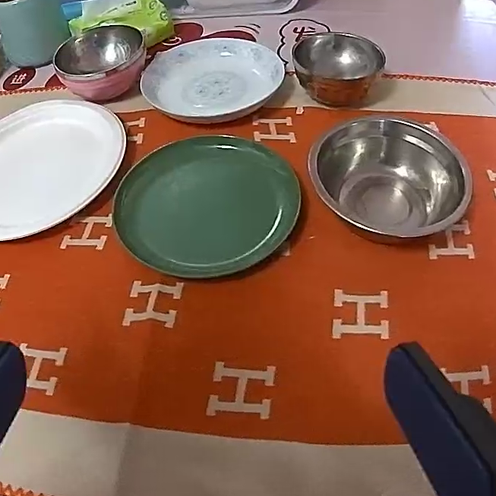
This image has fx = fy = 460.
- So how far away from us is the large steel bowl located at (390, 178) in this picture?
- About 437 mm from the camera.
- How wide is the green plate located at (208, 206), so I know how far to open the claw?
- About 177 mm.
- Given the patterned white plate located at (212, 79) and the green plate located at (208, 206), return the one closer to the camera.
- Closer: the green plate
